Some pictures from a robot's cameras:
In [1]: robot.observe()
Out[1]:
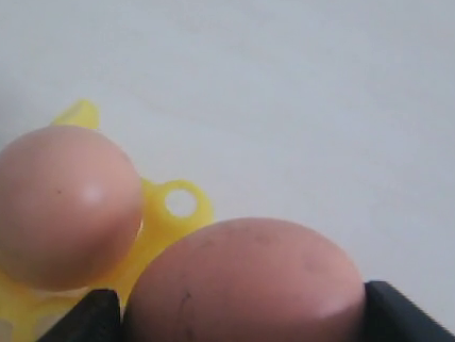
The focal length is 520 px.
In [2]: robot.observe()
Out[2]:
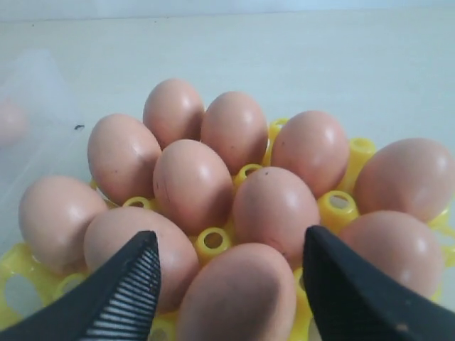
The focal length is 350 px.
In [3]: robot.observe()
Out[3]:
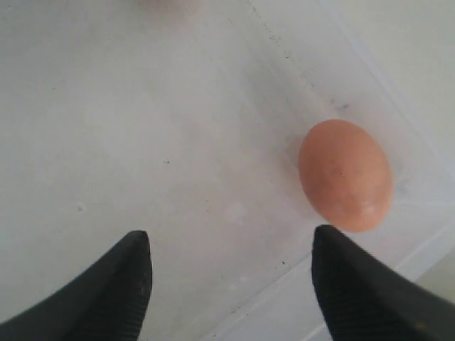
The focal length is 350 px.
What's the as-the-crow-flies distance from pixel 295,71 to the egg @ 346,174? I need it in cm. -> 8.5 cm.
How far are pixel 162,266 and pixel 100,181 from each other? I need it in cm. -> 6.1 cm.
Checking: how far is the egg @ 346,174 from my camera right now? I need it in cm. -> 16.5 cm.
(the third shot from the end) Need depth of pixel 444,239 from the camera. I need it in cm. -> 22.2 cm.
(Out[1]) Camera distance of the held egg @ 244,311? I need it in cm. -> 9.9 cm.
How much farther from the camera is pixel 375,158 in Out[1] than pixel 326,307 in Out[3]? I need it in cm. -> 12.6 cm.
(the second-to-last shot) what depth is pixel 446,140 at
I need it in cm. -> 27.1 cm.
